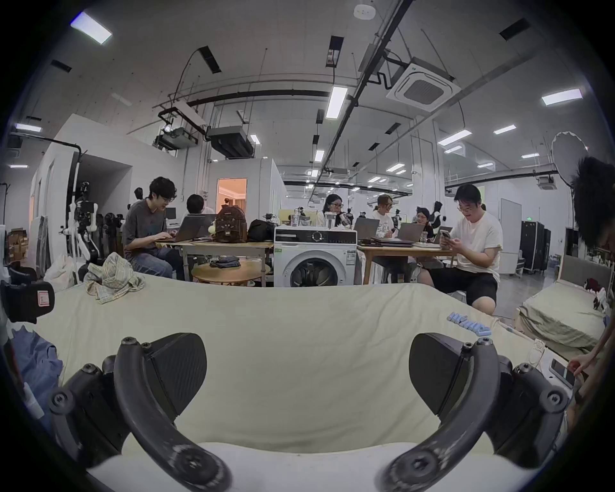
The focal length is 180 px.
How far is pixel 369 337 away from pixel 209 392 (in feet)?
1.37

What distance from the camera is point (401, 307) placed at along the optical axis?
63.0 cm

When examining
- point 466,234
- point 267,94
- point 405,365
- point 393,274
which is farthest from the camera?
point 267,94

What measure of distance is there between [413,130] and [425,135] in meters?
0.87

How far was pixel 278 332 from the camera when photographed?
480 millimetres

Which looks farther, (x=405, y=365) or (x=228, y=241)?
(x=228, y=241)

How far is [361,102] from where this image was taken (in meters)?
4.53

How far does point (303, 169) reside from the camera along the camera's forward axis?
730.9cm

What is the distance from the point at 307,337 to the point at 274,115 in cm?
712.7

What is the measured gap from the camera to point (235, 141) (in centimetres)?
437.7

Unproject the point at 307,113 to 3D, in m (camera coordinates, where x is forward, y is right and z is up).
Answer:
(5.441, 0.023, 4.786)

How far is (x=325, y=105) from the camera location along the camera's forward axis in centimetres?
499.7

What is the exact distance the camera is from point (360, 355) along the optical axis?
0.38m

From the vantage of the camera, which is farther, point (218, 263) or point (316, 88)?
point (316, 88)

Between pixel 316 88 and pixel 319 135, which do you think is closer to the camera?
pixel 316 88

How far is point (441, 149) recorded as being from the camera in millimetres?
4832

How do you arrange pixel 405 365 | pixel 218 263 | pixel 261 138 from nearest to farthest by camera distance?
pixel 405 365, pixel 218 263, pixel 261 138

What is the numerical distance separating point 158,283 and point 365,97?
21.261 ft

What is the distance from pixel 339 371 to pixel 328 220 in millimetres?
1050

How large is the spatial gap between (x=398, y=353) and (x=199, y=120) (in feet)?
17.37

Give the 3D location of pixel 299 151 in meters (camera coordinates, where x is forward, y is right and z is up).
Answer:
(6.846, -0.341, 3.867)

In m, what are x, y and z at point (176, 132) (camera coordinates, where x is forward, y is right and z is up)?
(3.563, -3.638, 3.174)

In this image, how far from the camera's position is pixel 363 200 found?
7447mm
